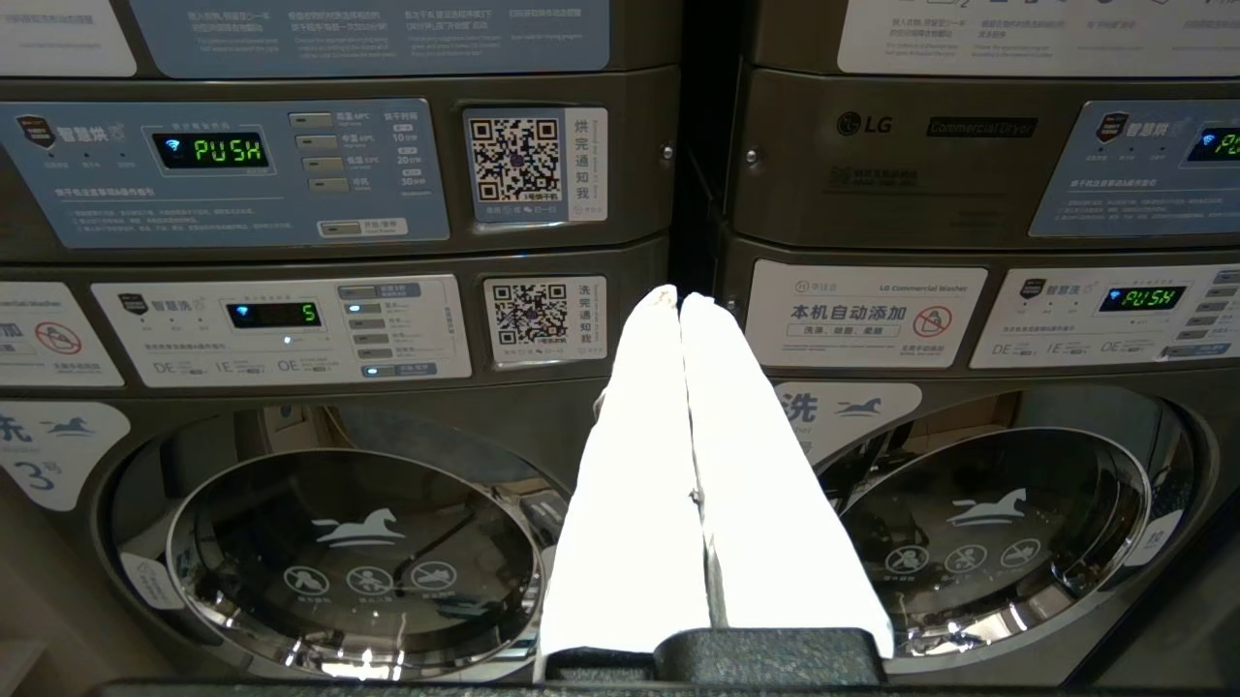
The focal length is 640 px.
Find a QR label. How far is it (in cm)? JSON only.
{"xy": [514, 143], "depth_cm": 45.5}
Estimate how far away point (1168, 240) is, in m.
0.520
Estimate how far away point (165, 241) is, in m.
0.472
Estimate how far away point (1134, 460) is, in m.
0.713
